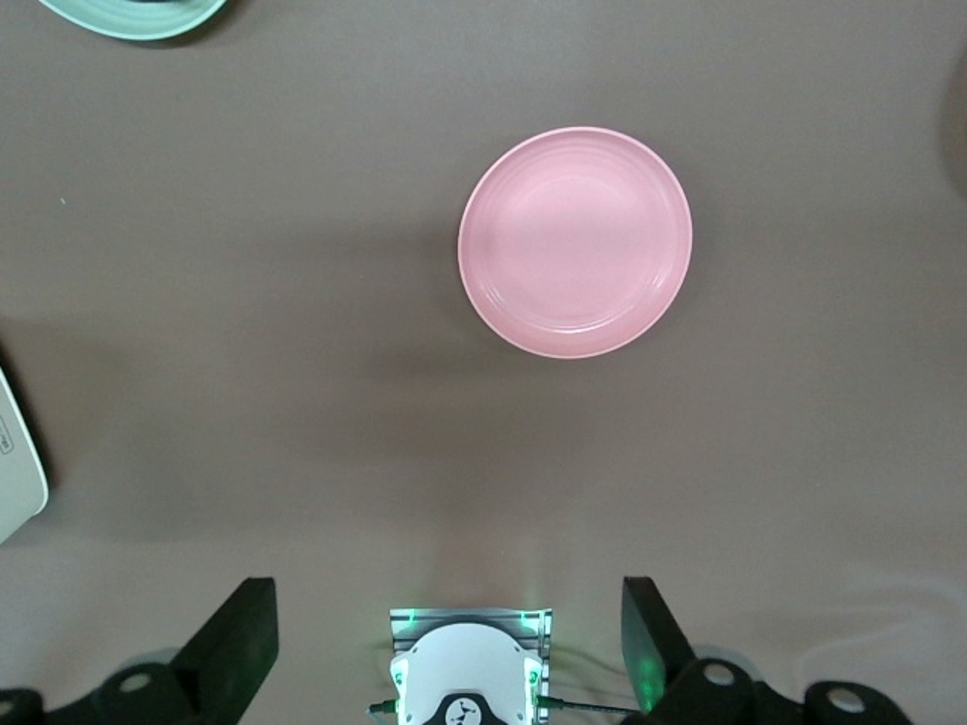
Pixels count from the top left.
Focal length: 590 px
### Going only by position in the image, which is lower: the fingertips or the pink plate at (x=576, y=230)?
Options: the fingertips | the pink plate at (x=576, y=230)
the fingertips

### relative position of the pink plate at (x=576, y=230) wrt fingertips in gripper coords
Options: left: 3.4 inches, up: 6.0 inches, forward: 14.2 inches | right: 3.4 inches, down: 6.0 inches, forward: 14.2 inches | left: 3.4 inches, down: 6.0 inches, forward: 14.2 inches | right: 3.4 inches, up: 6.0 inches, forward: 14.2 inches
right: 3.4 inches, up: 6.0 inches, forward: 14.2 inches

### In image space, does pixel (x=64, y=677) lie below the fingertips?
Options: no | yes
yes

